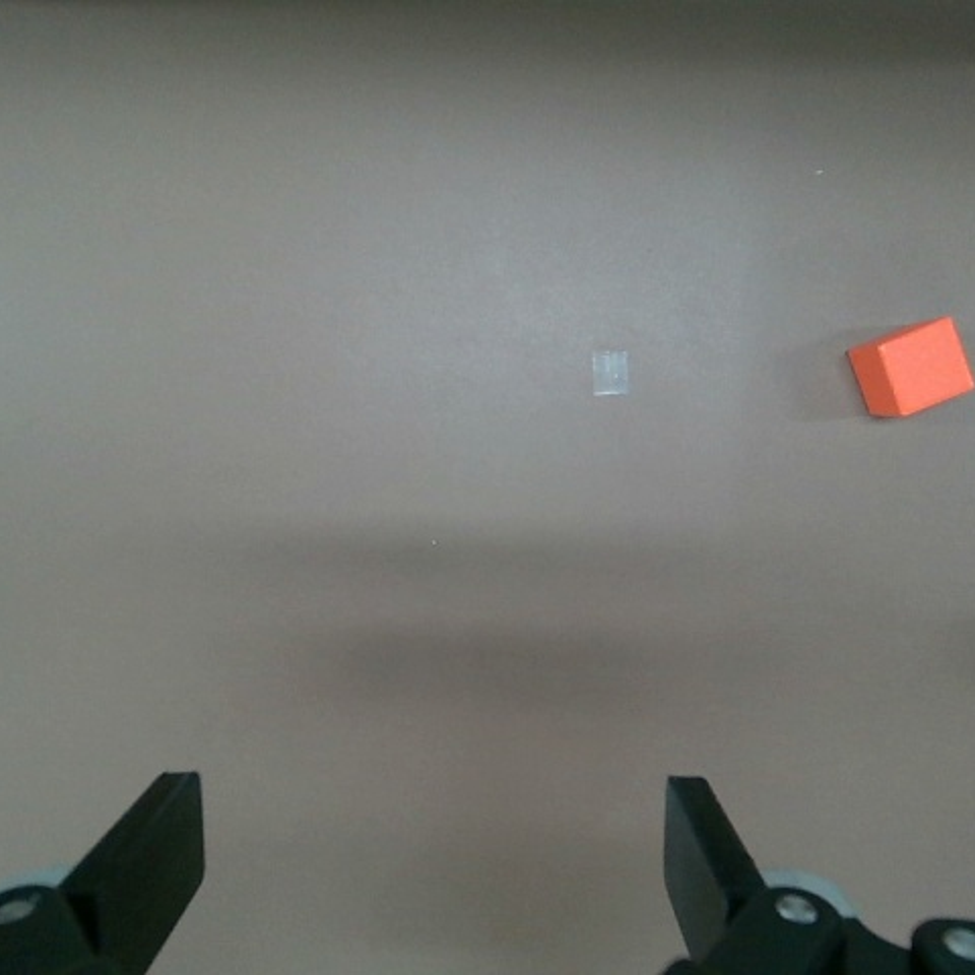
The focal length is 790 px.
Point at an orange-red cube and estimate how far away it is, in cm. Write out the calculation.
Position in the image: (911, 370)
Opposite edges: (898, 332), (927, 408)
Span in pixels = √((927 - 898)² + (408 - 332)²) = 81 px
True span ≈ 5.2 cm
Depth = focal length × true span / span in pixels = 790 × 5.2 / 81 = 50.7 cm
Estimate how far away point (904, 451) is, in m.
0.547
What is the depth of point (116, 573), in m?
0.582
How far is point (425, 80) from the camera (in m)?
0.526
